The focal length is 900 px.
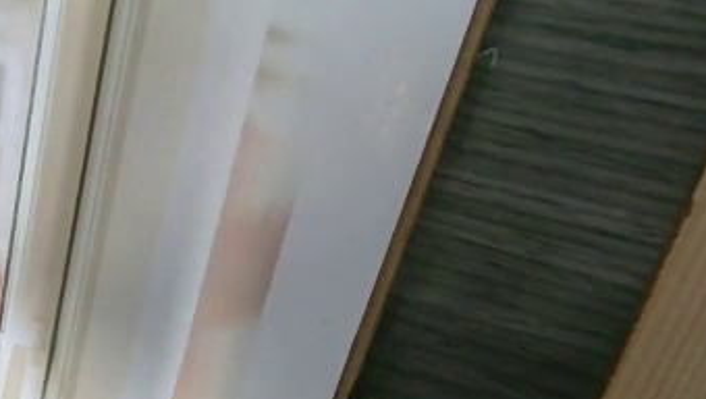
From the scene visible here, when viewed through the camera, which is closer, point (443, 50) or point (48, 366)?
point (443, 50)

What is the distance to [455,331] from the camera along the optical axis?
14.2 centimetres

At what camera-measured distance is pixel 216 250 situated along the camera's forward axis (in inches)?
5.88

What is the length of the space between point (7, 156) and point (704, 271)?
11.4 cm

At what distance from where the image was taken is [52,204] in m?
0.159

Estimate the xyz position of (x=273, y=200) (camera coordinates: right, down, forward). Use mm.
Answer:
(-13, 0, 144)

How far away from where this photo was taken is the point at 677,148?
0.128 m

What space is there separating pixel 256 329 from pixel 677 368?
61 millimetres

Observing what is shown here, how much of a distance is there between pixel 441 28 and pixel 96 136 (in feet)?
0.198

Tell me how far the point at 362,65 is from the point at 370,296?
3.5 centimetres

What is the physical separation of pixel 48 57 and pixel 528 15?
0.078 meters

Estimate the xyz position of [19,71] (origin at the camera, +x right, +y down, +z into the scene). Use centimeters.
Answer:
(-5.9, -2.4, 15.6)

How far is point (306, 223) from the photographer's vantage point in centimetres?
14.3

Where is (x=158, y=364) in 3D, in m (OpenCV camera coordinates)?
(-0.035, 0.030, 0.158)

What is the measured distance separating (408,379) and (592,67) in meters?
0.053

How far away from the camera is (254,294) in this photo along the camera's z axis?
0.488 feet

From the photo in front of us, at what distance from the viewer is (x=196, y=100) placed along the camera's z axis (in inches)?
5.73

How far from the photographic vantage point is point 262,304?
0.487 feet

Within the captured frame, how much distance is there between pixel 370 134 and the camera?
0.137m
